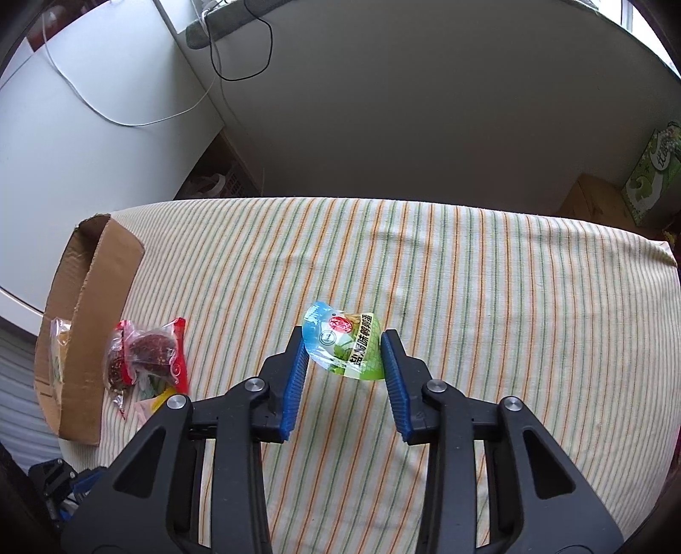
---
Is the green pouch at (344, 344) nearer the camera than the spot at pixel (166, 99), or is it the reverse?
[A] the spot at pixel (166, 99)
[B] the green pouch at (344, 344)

B

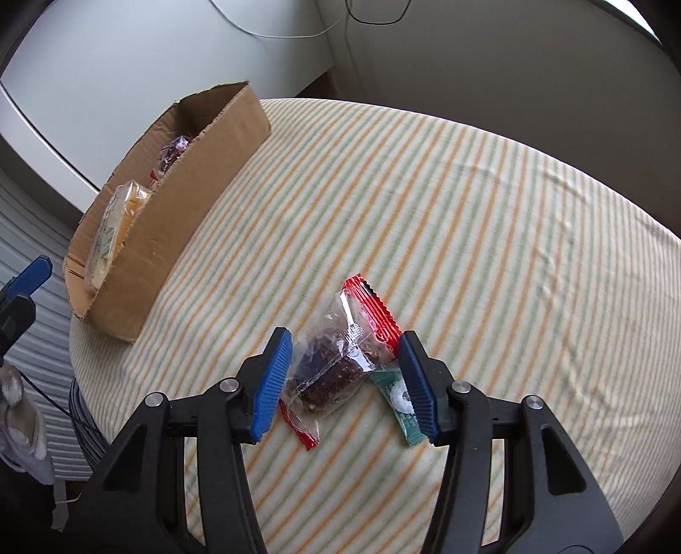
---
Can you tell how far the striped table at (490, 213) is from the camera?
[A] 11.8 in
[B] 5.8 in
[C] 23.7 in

B

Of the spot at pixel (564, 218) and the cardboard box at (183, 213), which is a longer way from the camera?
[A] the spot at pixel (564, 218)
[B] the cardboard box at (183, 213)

B

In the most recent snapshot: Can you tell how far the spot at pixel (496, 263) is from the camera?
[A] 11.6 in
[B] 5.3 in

B

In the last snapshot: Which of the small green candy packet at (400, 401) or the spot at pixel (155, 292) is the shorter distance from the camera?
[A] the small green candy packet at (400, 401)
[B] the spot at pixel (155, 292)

A

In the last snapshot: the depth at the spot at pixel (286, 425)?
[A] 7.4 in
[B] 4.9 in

B

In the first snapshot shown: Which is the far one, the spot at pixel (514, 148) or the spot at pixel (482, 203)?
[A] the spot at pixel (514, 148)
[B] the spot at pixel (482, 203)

B

